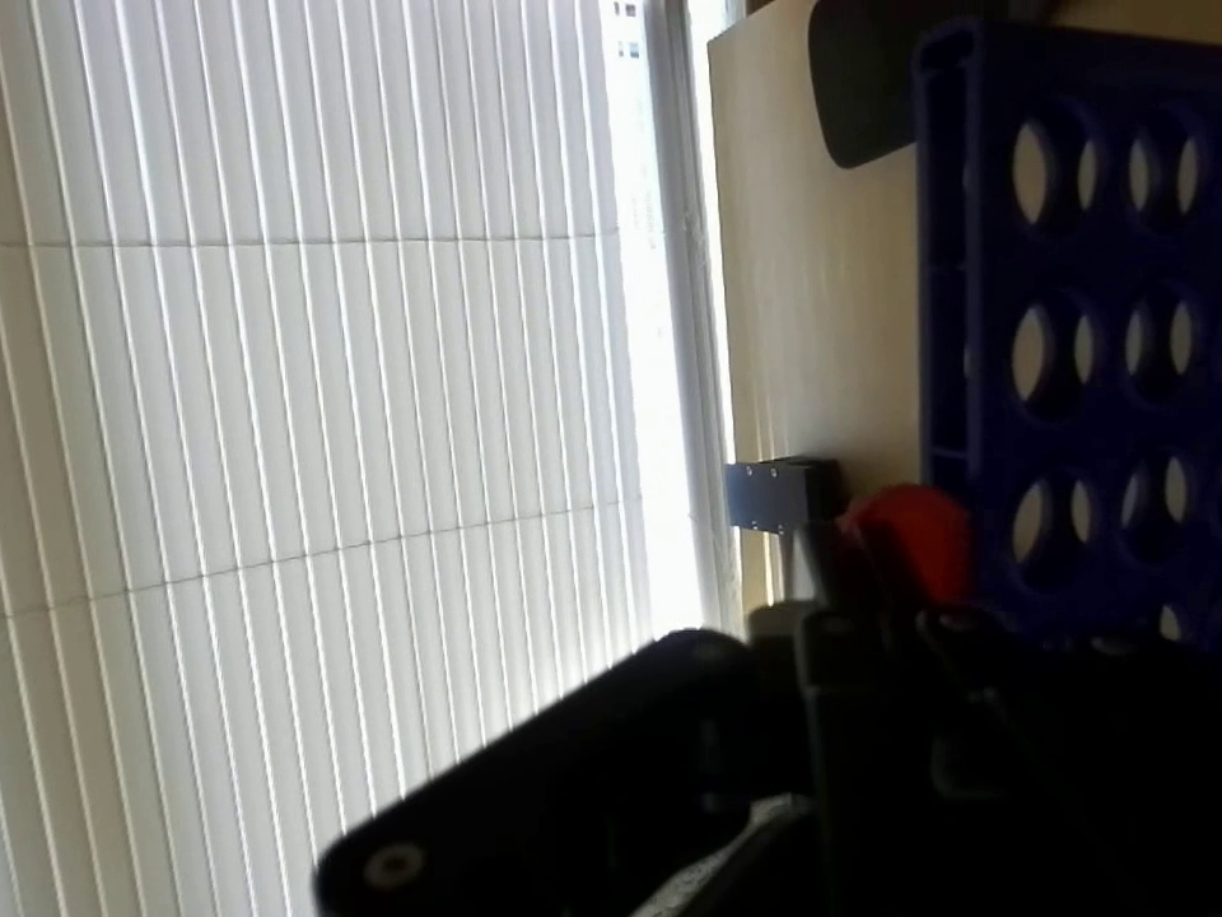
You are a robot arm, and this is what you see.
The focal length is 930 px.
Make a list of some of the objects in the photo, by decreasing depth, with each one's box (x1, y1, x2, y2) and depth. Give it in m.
- black plastic object: [726, 457, 848, 535], 0.631 m
- black plastic object: [808, 0, 1054, 168], 0.500 m

